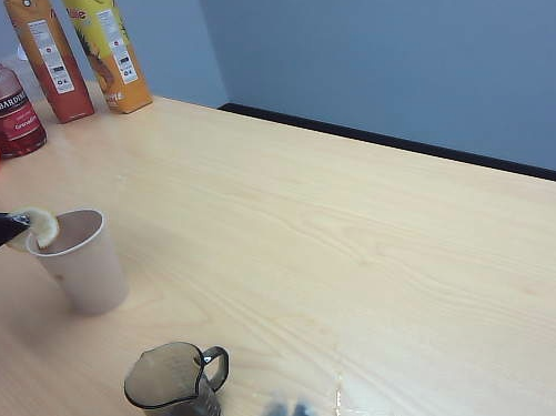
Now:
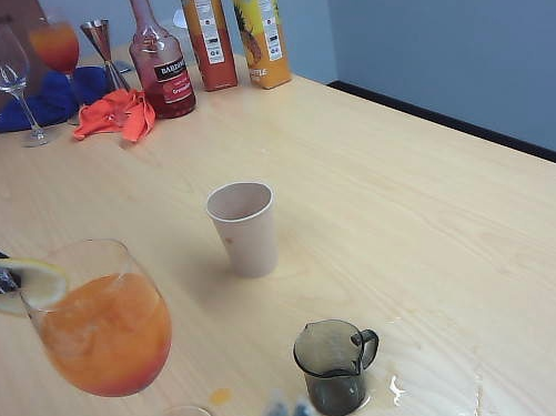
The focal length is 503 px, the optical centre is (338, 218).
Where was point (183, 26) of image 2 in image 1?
[25, 57]
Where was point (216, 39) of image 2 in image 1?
[62, 67]
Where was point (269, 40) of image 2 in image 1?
[119, 62]
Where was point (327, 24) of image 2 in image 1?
[209, 48]
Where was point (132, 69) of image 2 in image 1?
out of view
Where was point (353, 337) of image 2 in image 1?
[196, 358]
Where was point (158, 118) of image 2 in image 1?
[3, 158]
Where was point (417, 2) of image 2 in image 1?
[293, 18]
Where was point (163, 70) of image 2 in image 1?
[0, 105]
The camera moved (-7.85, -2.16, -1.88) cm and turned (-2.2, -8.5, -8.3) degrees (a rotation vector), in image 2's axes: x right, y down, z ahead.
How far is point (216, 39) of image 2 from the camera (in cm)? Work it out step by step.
Same point in image 1: (62, 67)
Lens distortion: small
Without the rotation = (62, 67) rotated by (2.2, 8.5, 8.3) degrees = (173, 25)
Shift in x = 173 - 216 = -43 px
Pixels from centre = 173 - 338 = -165 px
Depth = (focal length * move right - pixels from centre * move ahead) / shift = (503 * (-7.85) - (-165) * (-1.88)) / (-43) = (-3948.55 - 310.2) / (-43) = -4258.75 / (-43) = 99.0 cm
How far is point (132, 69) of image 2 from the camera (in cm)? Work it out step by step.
Same point in image 1: out of view, so can't triangulate
Depth ≈ 113.5 cm
